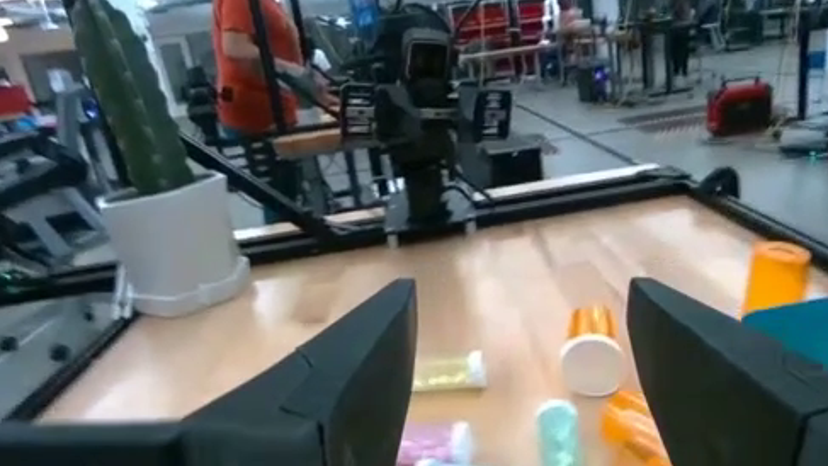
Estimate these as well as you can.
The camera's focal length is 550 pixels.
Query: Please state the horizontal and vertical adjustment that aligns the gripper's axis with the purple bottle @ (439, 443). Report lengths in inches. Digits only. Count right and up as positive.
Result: -1.5, -8.6
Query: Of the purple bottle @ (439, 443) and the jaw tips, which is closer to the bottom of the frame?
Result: the purple bottle @ (439, 443)
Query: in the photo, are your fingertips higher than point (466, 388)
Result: yes
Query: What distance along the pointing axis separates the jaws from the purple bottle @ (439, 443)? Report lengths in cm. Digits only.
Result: 18.9
